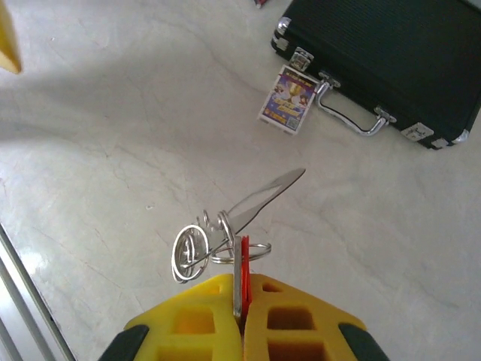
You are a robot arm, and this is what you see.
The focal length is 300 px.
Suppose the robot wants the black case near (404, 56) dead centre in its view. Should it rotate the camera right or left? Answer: right
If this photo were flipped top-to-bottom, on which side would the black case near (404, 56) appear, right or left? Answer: right
